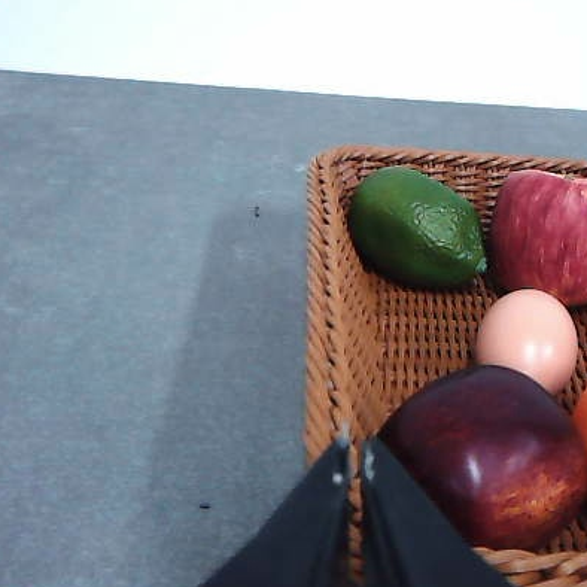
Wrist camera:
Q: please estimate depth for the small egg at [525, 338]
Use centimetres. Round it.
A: 28 centimetres, roughly.
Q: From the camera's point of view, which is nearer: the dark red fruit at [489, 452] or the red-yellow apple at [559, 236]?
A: Closer: the dark red fruit
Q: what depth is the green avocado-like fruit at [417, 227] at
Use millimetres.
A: Somewhere near 349 millimetres.
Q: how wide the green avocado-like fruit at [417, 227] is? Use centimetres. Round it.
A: I'd say 6 centimetres.
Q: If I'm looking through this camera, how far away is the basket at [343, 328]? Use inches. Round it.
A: About 10 inches from the camera.
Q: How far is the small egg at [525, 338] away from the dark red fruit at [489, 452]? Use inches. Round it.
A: I get 4 inches.
